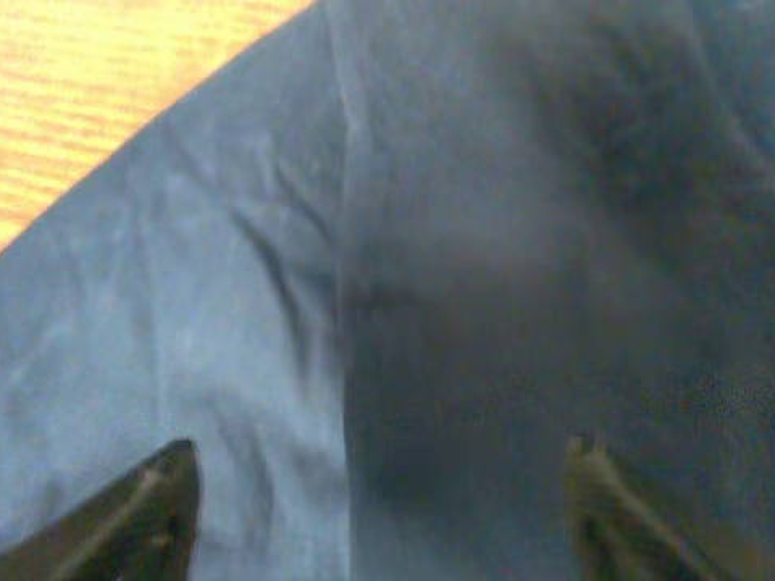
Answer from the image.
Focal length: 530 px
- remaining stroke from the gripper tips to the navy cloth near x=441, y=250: 4.1 inches
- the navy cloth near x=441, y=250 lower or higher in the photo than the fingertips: higher
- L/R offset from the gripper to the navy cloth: right by 0.9 inches
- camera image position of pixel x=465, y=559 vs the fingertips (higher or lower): lower
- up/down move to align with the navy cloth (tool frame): up by 0.2 inches
